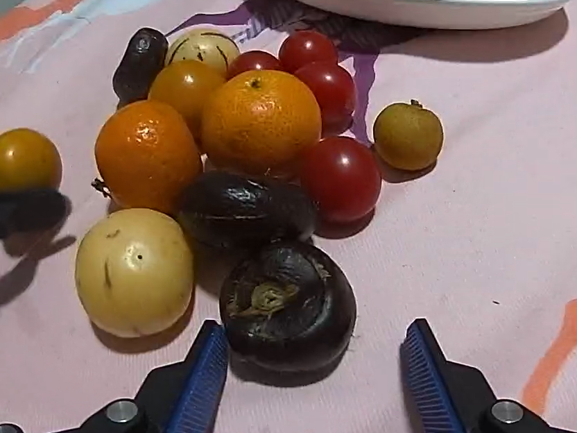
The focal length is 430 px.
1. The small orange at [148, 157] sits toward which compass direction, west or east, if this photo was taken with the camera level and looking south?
east
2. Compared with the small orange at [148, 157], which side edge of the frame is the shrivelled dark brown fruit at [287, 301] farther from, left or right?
left
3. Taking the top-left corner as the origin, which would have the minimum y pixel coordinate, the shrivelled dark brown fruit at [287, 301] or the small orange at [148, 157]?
the small orange
